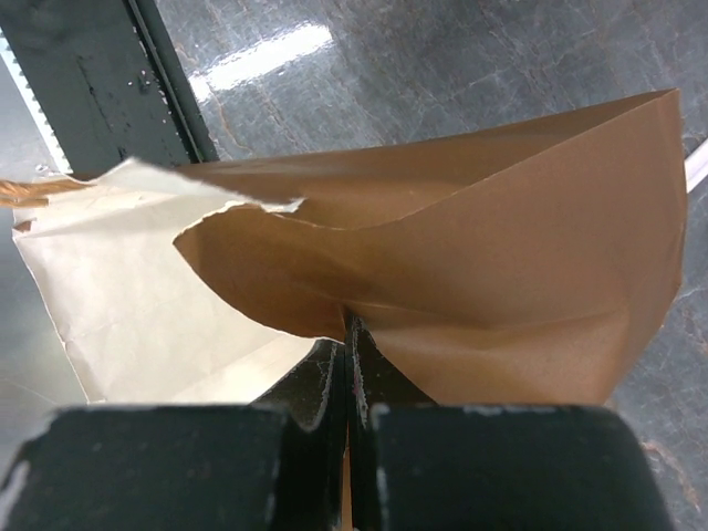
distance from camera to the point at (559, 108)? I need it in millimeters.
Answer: 348 mm.
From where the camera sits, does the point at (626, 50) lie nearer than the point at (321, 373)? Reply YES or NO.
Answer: NO.
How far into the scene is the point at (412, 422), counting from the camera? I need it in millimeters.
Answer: 34 mm.
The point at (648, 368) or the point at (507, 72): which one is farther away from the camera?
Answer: The point at (648, 368).
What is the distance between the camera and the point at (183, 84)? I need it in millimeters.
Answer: 377 mm.
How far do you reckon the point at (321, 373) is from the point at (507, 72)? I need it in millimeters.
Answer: 334 mm.
